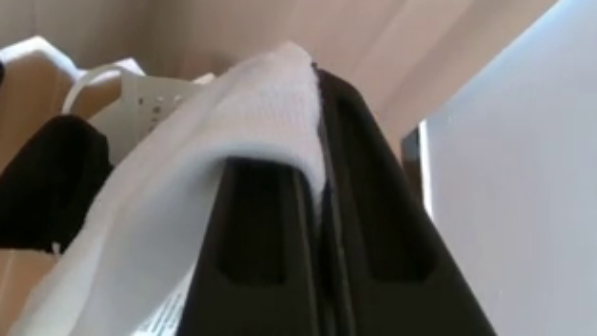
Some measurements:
Tell me: pixel (x=31, y=215) or pixel (x=552, y=73), which is nearer the camera?
pixel (x=31, y=215)
Tell me: pixel (x=44, y=63) or pixel (x=592, y=31), which is nearer the camera?
pixel (x=592, y=31)
depth of pixel (x=183, y=40)
1.222 m
